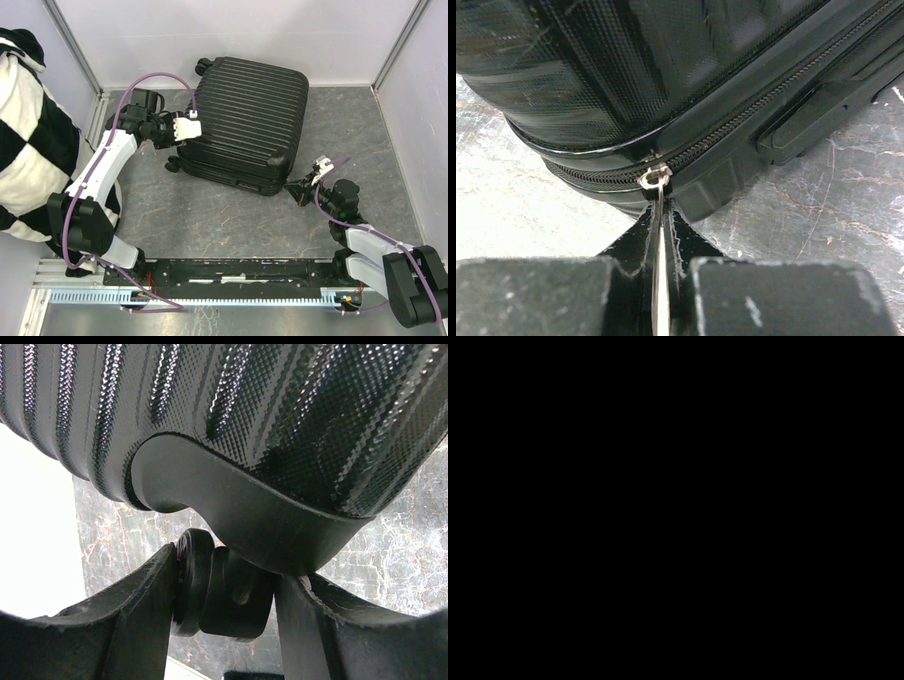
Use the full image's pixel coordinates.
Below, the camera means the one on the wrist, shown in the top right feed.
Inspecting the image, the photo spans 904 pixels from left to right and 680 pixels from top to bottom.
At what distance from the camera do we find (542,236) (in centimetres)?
26.2

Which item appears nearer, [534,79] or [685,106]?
[534,79]

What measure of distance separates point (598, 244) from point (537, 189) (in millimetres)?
96

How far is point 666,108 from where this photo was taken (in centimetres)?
11.6

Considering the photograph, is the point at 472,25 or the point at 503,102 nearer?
the point at 472,25

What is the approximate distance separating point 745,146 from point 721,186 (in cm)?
2.9

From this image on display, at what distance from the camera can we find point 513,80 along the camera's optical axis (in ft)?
0.305

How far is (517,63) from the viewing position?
0.287 feet

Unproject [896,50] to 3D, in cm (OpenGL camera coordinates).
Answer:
(12.3, 6.7, -17.8)

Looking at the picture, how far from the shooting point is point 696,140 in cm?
13.3

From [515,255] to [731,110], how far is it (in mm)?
236

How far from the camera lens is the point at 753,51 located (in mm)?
121

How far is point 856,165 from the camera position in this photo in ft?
0.705

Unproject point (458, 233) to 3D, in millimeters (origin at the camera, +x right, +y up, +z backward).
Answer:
(-226, -66, -294)

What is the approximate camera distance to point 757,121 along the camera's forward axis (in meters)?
0.147

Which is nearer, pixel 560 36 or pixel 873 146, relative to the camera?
pixel 560 36

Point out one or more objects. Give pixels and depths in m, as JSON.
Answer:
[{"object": "closed zipper", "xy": [734, 126], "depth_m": 0.138}, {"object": "suitcase", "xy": [573, 77], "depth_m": 0.092}, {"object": "slider", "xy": [653, 176], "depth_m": 0.129}]

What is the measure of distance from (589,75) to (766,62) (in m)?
0.074
